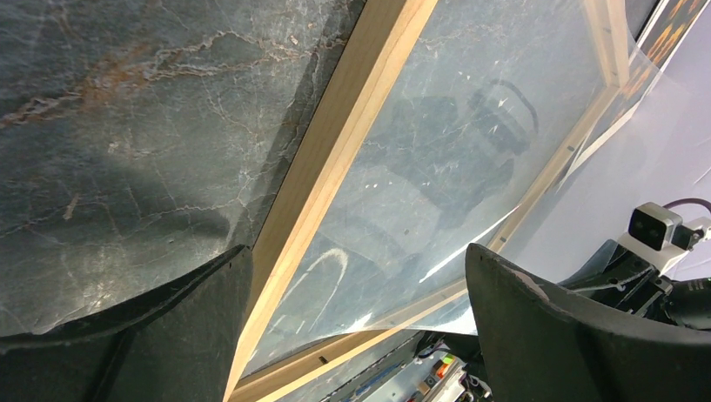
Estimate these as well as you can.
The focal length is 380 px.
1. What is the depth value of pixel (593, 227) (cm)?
77.6 centimeters
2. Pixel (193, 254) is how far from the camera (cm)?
14.2 centimeters
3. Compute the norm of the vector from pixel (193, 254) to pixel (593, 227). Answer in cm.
84.8 centimeters
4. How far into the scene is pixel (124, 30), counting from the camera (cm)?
8.5 centimeters
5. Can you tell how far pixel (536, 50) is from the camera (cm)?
24.2 centimeters
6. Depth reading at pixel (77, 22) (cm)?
7.9 centimeters
